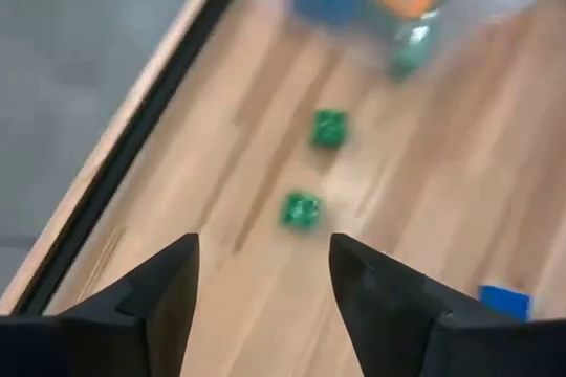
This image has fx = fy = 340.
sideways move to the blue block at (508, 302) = Right by 24 cm
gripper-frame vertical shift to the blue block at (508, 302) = Down by 15 cm
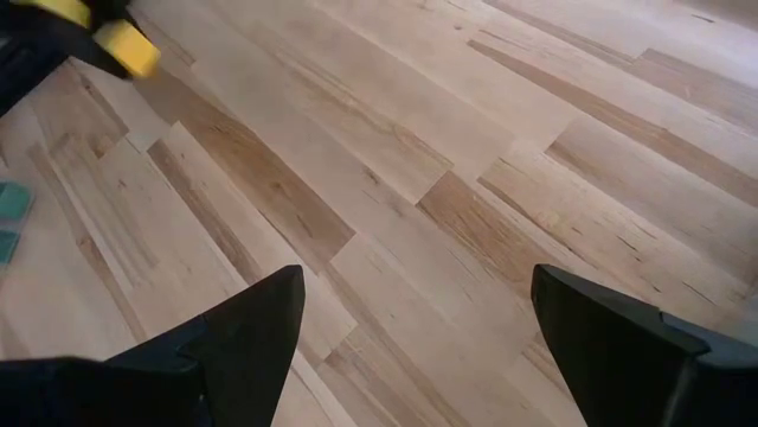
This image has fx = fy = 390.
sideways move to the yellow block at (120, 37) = Left by 24 cm
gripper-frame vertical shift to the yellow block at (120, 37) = Up by 8 cm
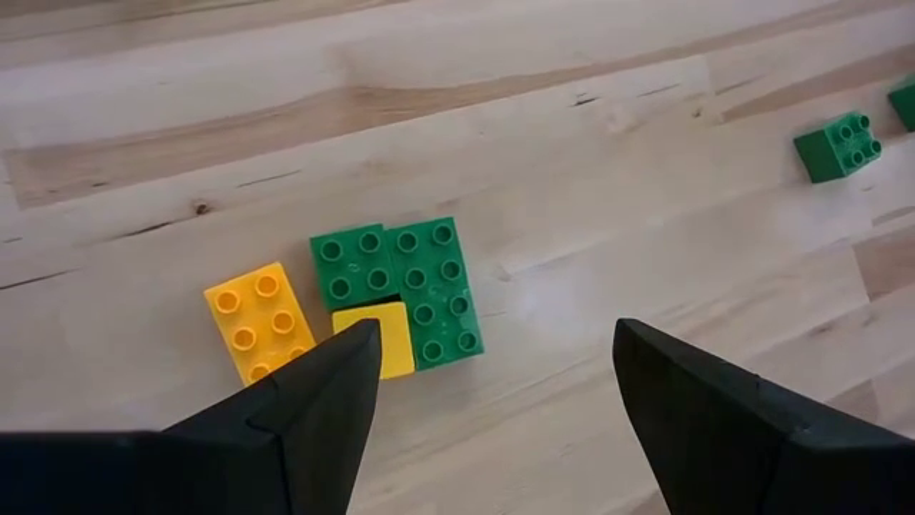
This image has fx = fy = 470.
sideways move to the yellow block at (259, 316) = Left by 9 cm
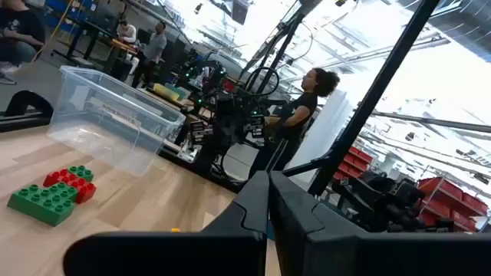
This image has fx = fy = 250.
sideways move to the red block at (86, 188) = Left by 27 cm
